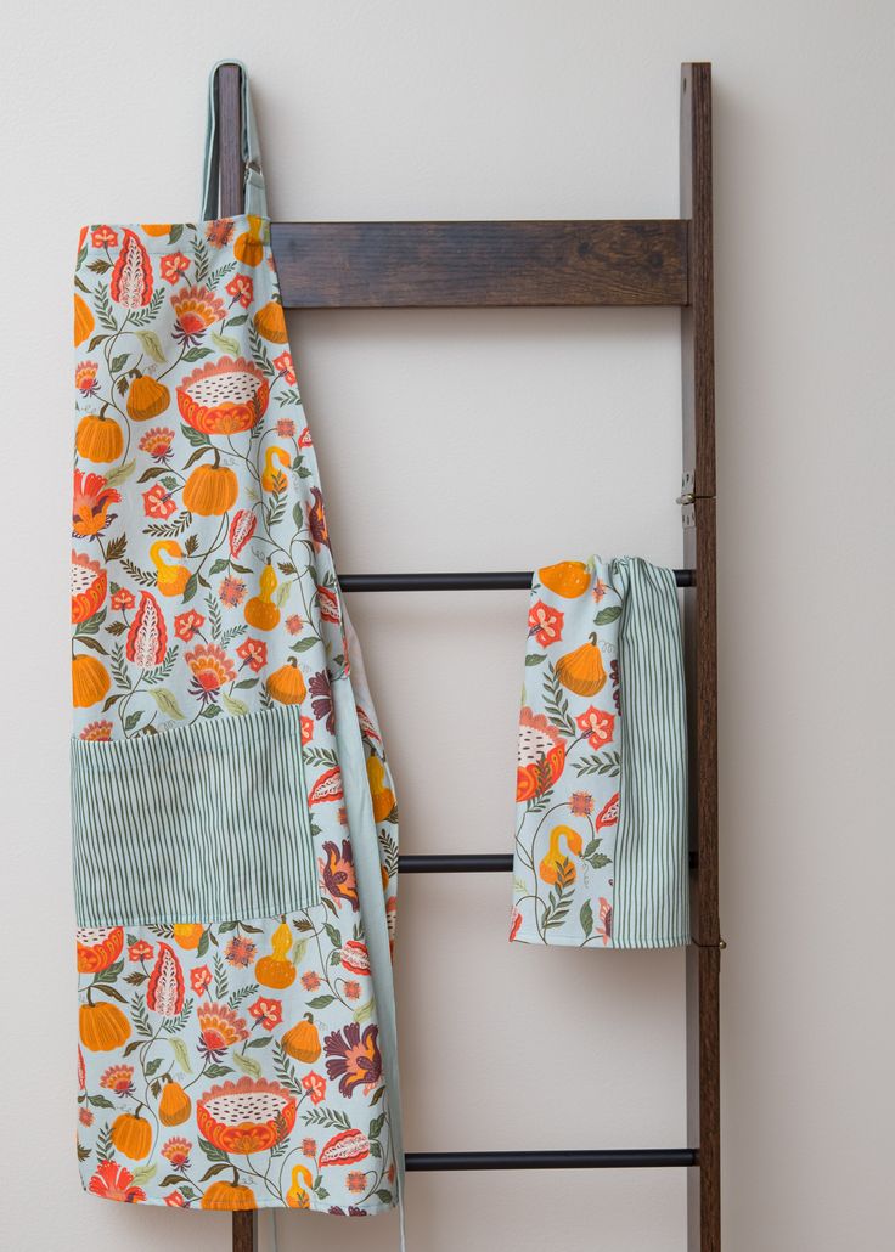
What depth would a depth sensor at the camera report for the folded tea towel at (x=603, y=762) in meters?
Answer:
Approx. 1.46 meters
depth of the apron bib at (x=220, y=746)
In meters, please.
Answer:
Approx. 1.47 meters
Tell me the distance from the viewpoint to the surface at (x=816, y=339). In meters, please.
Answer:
Approx. 1.55 meters
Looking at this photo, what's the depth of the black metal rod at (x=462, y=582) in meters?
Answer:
Approx. 1.49 meters
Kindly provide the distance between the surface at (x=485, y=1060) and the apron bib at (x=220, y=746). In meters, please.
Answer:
Approx. 0.37 meters
